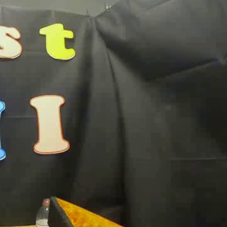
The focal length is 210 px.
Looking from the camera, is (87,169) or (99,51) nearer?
(87,169)

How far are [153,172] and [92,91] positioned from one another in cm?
55.3

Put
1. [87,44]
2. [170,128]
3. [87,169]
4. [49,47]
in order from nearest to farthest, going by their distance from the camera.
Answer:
1. [170,128]
2. [87,169]
3. [49,47]
4. [87,44]

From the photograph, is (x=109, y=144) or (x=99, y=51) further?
(x=99, y=51)

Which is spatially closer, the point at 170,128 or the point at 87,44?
the point at 170,128

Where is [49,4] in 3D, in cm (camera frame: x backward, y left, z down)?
(-164.3, 47.6, -120.2)

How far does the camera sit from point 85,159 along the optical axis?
95.4cm

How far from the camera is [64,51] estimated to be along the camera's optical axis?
110.1 cm

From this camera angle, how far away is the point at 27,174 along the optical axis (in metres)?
0.795

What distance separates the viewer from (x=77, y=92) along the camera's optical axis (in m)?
1.046

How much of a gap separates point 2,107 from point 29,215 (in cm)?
59.1

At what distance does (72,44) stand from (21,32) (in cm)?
31.8

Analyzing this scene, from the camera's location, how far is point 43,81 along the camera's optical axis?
962mm

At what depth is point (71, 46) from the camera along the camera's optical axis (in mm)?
1145

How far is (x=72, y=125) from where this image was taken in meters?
0.978

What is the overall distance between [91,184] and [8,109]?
57.6cm

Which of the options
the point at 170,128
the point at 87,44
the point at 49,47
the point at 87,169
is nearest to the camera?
the point at 170,128

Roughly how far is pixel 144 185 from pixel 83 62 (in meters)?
0.790

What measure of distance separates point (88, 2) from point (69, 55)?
1.065 m

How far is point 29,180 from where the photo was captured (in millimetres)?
792

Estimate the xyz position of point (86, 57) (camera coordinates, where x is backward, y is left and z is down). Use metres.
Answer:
(-1.158, 0.138, -0.366)

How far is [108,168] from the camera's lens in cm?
98.5

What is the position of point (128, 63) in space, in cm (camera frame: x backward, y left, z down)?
(-107.5, -9.6, -29.2)
